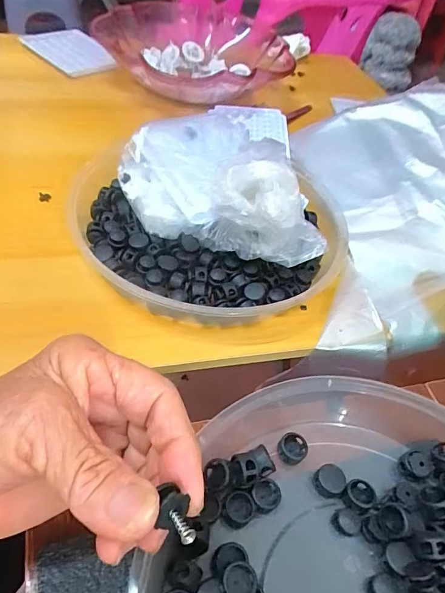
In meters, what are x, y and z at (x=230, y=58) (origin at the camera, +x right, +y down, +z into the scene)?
(0.011, -0.373, 0.677)

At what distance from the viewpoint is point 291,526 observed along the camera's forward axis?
0.234 meters

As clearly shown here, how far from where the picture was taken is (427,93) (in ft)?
1.677

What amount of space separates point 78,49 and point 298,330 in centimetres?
60.1

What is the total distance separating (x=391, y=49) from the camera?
2124mm

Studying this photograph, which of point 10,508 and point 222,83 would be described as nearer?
point 10,508

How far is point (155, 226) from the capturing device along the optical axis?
1.149 ft

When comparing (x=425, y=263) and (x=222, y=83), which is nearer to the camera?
(x=425, y=263)

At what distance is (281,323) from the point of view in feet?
1.108

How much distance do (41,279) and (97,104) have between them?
0.311m

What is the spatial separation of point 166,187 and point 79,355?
216 mm

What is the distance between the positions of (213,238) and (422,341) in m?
0.195

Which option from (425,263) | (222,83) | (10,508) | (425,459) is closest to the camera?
(10,508)

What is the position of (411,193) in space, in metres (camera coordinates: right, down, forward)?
(0.191, -0.104, 0.439)

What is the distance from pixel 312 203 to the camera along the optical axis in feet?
1.384

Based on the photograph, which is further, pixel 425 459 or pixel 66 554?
pixel 425 459

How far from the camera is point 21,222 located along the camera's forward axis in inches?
14.60

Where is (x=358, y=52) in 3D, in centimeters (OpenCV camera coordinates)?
(32.6, -58.5, 105.2)

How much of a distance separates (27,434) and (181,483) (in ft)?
0.184

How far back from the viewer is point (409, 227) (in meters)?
0.420

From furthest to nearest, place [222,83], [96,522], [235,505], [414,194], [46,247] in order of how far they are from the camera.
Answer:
[222,83]
[414,194]
[46,247]
[235,505]
[96,522]

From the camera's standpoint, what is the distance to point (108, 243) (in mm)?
346

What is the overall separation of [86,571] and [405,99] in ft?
1.813
